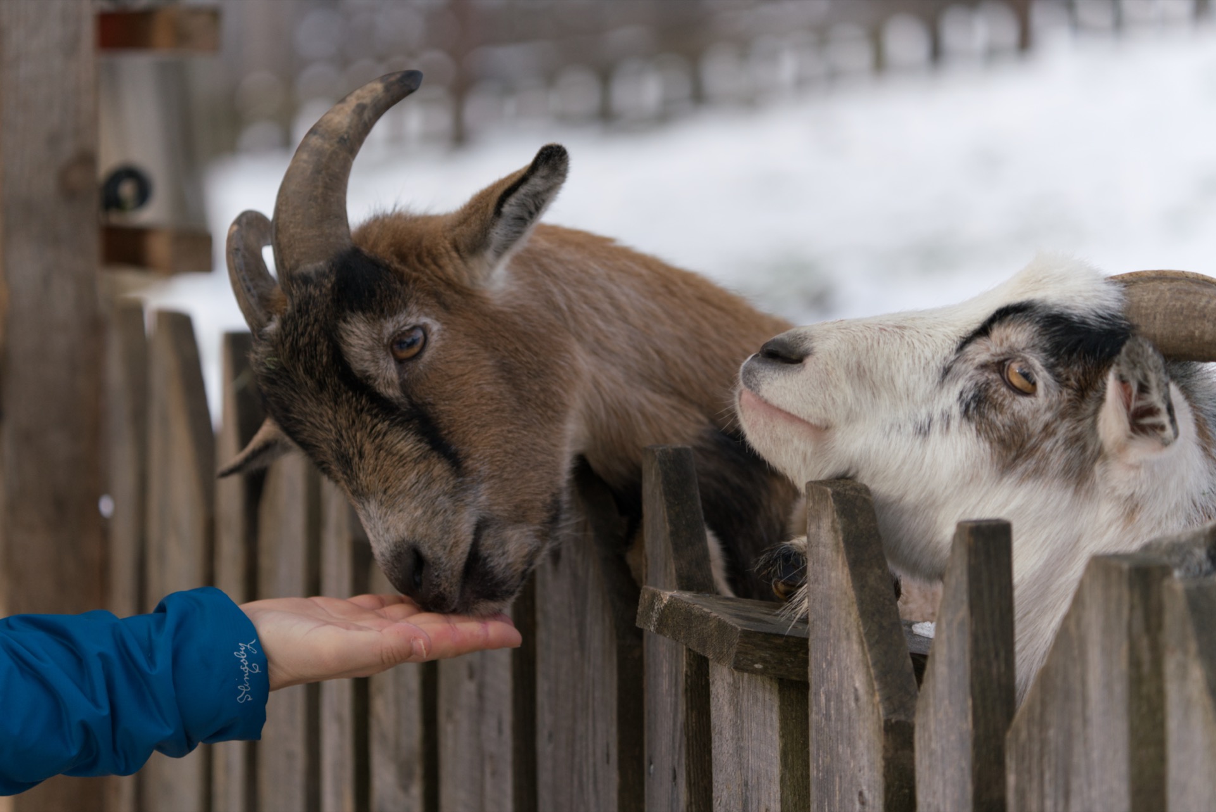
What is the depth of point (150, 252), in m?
3.604
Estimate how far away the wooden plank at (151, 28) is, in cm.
364.3
